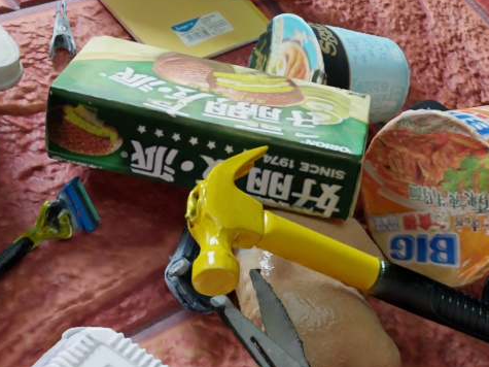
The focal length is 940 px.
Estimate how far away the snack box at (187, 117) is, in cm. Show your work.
Edges: (47, 90), (362, 160)
True span ≈ 25.3 cm
Span in the image = √((362 − 47)² + (160 − 90)²) = 323 px
Depth = focal length × true span ÷ span in the image = 940 × 25.3 ÷ 323 = 73.6 cm
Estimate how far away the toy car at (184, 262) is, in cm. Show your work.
Edges: (184, 225), (211, 313)
True span ≈ 7.1 cm
Span in the image = √((211 − 184)² + (313 − 225)²) = 92 px
Depth = focal length × true span ÷ span in the image = 940 × 7.1 ÷ 92 = 72.5 cm
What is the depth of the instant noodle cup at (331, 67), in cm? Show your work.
Edges: (266, 28), (407, 94)
True span ≈ 14.1 cm
Span in the image = √((407 − 266)² + (94 − 28)²) = 156 px
Depth = focal length × true span ÷ span in the image = 940 × 14.1 ÷ 156 = 85.0 cm
